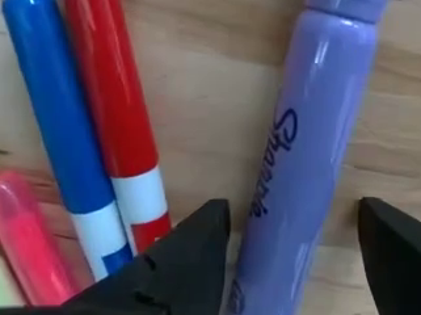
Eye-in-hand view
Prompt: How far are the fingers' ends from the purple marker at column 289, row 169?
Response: 21 mm

